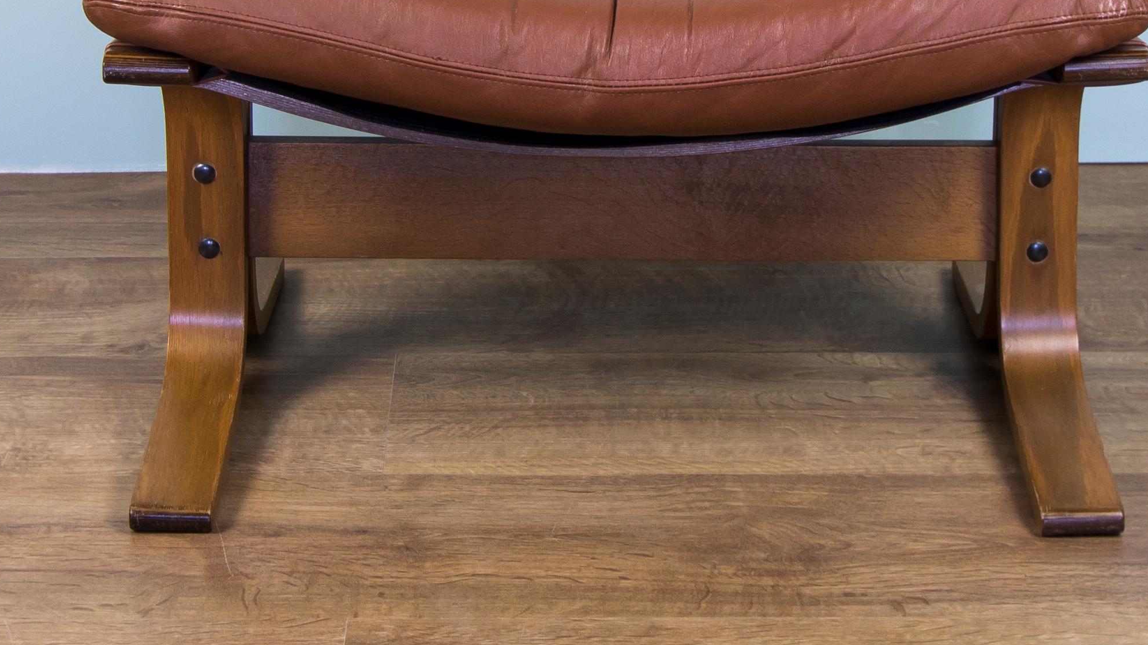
**So how far away from us is the bentwood frame in this picture? Use centimeters. A rough figure will do. Digits only.**
125

**What's the camera's distance to the spot at 1141,255? Use centimeters. A rough figure will do. Digits only.**
153

**Give me the depth of the spot at 819,219. Use centimeters. A rough figure will do. Digits only.**
126

